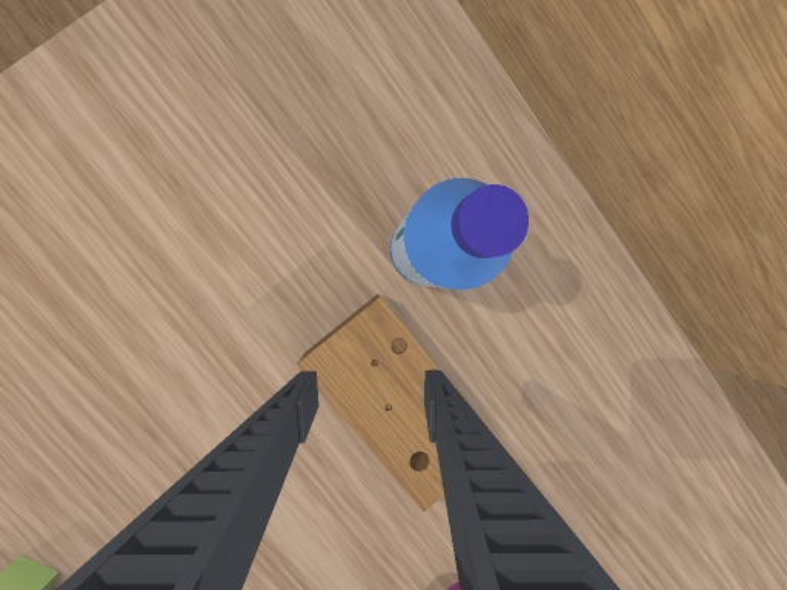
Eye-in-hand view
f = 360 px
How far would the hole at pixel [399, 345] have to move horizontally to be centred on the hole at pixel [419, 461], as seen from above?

0.088 m.

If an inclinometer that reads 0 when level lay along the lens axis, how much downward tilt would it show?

84°.

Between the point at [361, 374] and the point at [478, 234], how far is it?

0.151 m.

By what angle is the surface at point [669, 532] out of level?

0°.

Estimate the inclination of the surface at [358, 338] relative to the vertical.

90°.

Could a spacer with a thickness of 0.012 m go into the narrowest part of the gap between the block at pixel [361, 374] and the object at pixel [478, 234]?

Yep.

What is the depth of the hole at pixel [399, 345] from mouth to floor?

0.006 m.

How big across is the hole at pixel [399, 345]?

0.012 m.

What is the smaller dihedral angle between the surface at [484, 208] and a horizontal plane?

0°.

